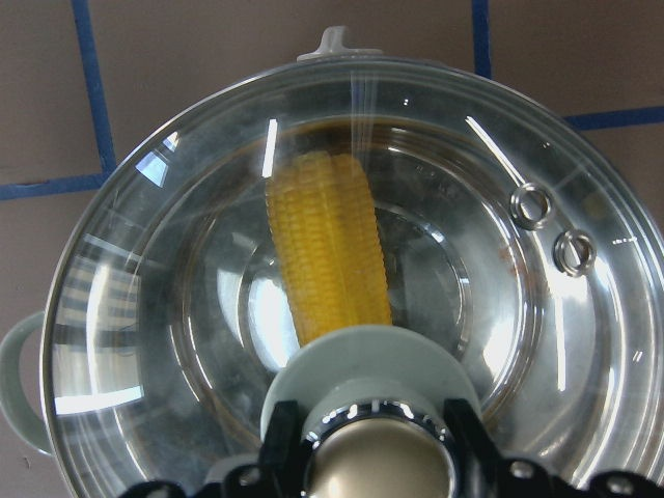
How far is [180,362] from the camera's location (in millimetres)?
241

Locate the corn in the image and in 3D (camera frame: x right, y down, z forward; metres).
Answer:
(327, 243), at (-0.005, -0.001, 0.216)

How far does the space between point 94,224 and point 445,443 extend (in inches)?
5.52

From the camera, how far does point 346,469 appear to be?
0.13 metres

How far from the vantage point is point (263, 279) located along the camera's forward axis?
0.28m

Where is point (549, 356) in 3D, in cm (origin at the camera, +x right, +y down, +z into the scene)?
(10.4, 5.4, 23.5)

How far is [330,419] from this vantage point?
0.437 ft

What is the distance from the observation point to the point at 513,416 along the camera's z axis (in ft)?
0.81

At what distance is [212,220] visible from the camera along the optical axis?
22.5 centimetres

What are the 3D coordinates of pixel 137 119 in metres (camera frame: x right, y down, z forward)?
(-0.126, -0.079, 0.301)

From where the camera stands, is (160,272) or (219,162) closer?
(219,162)

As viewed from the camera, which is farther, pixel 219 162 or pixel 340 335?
pixel 219 162

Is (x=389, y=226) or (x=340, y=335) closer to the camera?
(x=340, y=335)

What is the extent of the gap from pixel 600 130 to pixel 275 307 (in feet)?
0.74

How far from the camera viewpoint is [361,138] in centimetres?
20.3

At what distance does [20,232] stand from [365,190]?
0.797 feet

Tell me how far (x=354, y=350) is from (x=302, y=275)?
7.5 cm

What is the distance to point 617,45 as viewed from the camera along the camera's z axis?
286 millimetres
